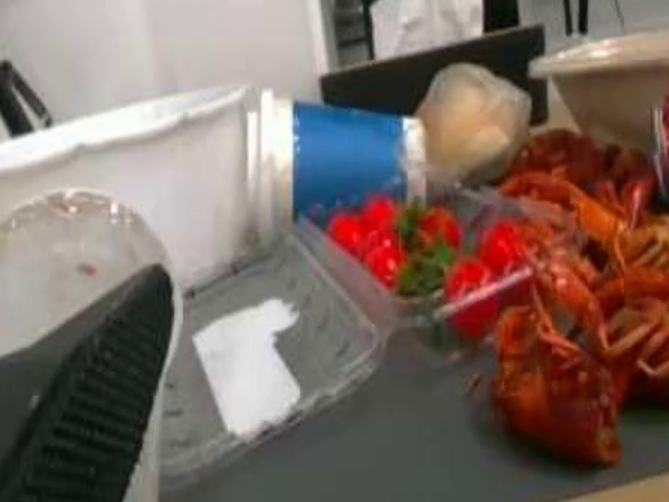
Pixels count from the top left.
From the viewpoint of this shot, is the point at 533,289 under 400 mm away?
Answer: yes
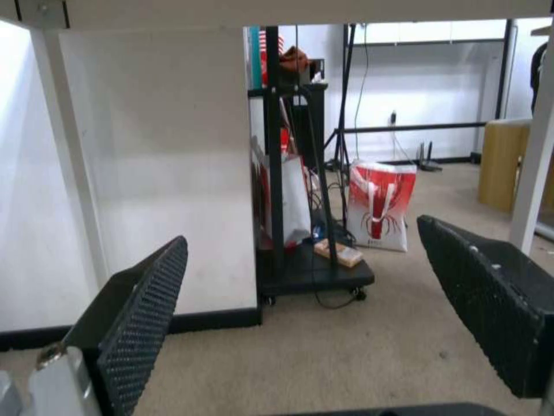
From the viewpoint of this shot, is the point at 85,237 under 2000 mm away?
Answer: yes
